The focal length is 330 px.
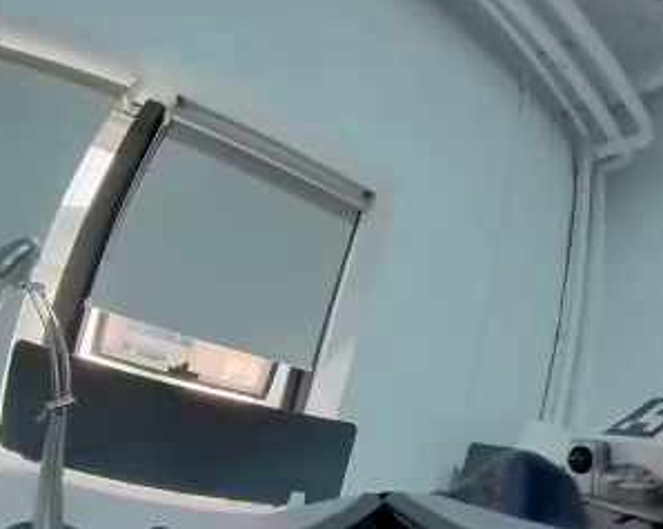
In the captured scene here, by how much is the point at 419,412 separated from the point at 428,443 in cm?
12.2

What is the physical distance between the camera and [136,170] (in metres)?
0.987

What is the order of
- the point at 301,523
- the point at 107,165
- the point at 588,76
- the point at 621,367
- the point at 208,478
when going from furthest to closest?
the point at 588,76 > the point at 621,367 > the point at 107,165 > the point at 208,478 > the point at 301,523

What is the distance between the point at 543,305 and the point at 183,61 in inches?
64.56

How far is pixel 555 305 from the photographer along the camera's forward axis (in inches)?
54.04

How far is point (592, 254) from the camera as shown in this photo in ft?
4.849

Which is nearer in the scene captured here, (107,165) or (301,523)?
(301,523)

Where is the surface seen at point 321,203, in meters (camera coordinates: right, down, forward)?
(-0.035, -0.205, 1.146)

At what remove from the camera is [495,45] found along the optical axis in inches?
58.34

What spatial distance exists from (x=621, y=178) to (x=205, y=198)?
216.4 centimetres

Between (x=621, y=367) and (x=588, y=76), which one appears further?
(x=588, y=76)

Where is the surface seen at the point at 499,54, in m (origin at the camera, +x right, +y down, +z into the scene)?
(0.806, -1.125, 1.510)

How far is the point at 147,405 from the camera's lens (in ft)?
2.058

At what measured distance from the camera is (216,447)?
65.7 centimetres

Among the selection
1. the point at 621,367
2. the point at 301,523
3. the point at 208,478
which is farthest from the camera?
the point at 621,367

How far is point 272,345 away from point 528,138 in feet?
4.979

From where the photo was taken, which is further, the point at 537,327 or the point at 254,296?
the point at 537,327

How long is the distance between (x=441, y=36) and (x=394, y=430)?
161.7 centimetres

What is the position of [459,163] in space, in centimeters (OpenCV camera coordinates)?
(47.7, -40.4, 123.4)

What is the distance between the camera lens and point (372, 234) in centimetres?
108.8

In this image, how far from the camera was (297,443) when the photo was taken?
719 millimetres

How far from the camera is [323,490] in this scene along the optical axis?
0.716 metres

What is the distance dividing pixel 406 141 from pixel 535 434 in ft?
3.301
